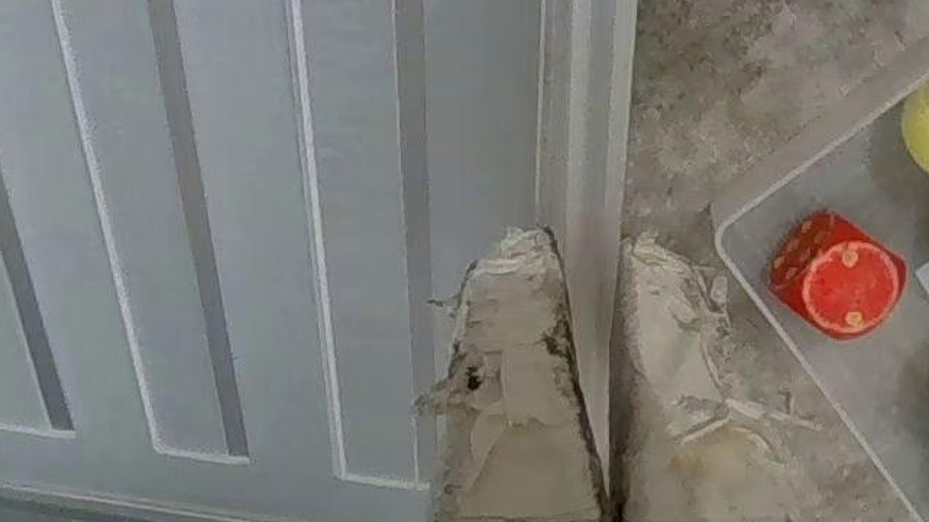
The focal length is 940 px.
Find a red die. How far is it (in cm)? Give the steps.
Position in the image: (838, 275)
Endpoints: (785, 241), (888, 313)
Span in the image = sqrt((888 - 785)^2 + (313 - 241)^2) = 126 px
Actual span: about 5.9 cm
Depth = focal length * actual span / span in the image = 940 * 5.9 / 126 = 44.0 cm
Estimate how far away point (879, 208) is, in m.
0.477
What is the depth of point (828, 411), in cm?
51.5
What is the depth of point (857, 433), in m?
0.526
